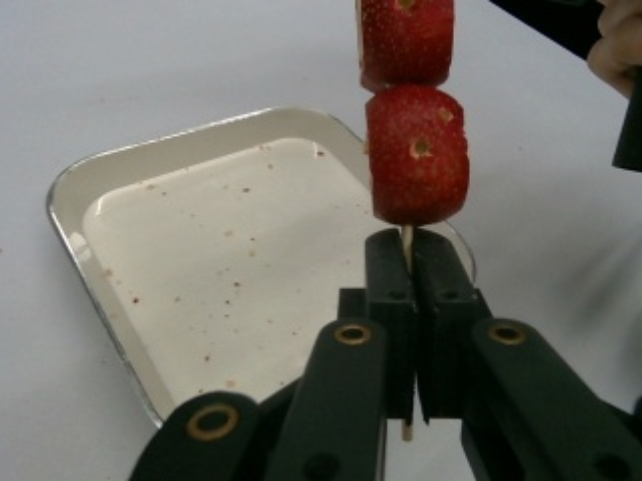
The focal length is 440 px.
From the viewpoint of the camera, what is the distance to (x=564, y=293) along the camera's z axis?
21.9cm

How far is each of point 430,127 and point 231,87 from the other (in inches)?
9.56

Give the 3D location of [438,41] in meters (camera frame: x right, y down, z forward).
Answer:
(0.023, -0.039, 0.083)

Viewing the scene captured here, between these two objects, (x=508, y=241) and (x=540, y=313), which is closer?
(x=540, y=313)

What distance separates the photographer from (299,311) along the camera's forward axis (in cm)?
18.9

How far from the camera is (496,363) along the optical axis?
0.190ft

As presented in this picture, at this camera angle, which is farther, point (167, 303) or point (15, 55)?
point (15, 55)

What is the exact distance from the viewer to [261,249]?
8.14 inches

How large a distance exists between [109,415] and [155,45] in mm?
250

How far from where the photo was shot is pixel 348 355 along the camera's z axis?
0.210 feet

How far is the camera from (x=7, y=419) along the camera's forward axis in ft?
0.50

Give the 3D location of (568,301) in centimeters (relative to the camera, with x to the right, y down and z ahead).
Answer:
(12.9, 3.2, 21.6)

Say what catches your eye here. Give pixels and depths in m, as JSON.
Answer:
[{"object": "skewer", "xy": [406, 239], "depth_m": 0.088}]

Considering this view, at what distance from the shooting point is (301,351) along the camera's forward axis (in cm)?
17.7

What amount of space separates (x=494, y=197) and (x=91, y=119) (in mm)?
237

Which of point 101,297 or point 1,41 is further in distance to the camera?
point 1,41

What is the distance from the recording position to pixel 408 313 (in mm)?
74

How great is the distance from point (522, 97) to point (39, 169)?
340 mm
